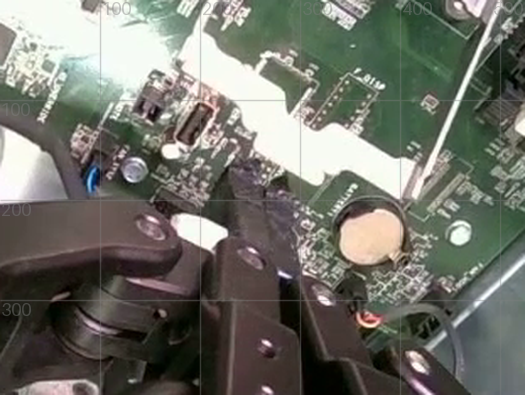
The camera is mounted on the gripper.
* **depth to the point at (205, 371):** 87 mm
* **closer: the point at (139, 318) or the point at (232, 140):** The point at (139, 318)
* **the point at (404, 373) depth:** 116 mm
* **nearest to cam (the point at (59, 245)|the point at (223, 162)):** The point at (59, 245)
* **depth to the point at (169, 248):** 111 mm
